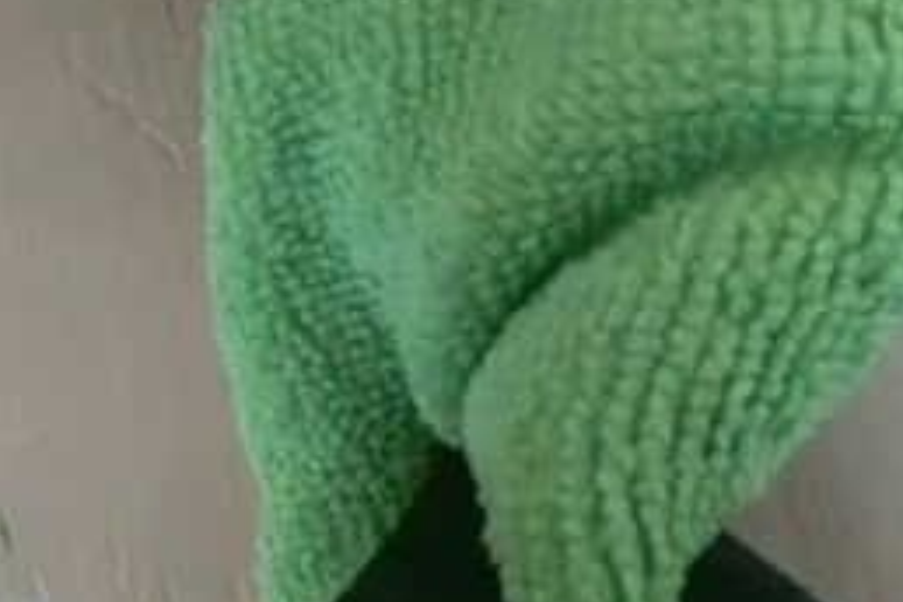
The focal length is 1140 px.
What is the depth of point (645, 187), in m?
0.082
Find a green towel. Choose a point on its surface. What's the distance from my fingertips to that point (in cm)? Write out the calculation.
Where the fingertips would meet: at (550, 524), depth ~ 10.9 cm
Green towel: at (600, 484), depth ~ 7.6 cm
Ahead = object depth - fingertip depth = 7.6 - 10.9 = -3.3 cm
Right of the fingertips ~ 0.0 cm
Down from the fingertips ~ -0.8 cm
Total distance = sqrt(ahead**2 + right**2 + down**2) = sqrt((-3.3)**2 + 0.0**2 + (-0.8)**2) = 3.4 cm
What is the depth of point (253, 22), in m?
0.098
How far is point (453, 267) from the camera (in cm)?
8.9
